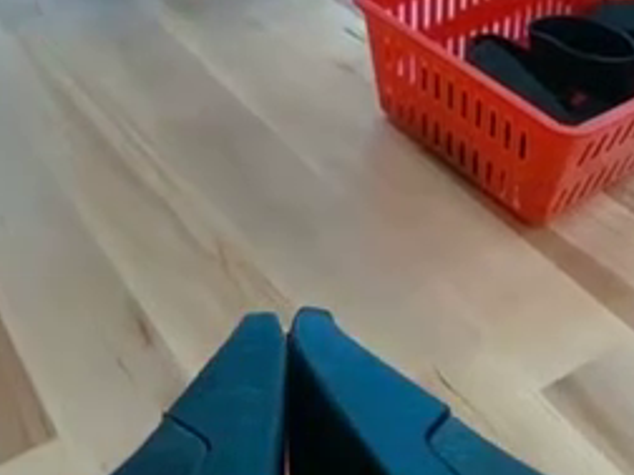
- Give the depth of the spot at (275,451) relative to the camera.
- About 0.068 m
- Give the depth of the spot at (501,282) relative to the camera.
- About 0.295 m
- Give the depth of the spot at (69,380) relative to the camera.
- About 0.256 m
- Give the depth of the spot at (532,51) relative to the camera.
- About 0.348 m
